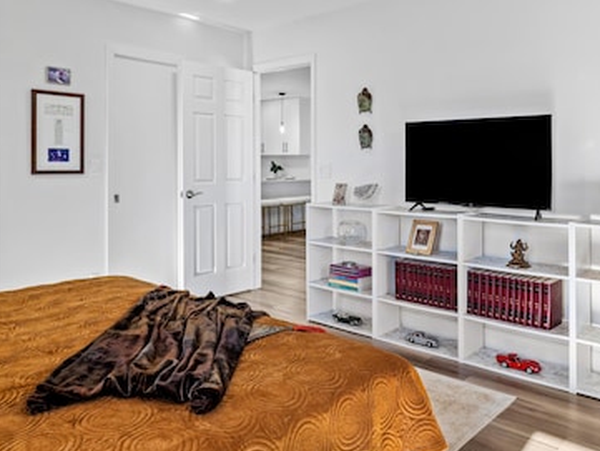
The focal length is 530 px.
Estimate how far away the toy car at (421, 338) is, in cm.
361.9
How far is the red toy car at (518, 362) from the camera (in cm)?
321.1
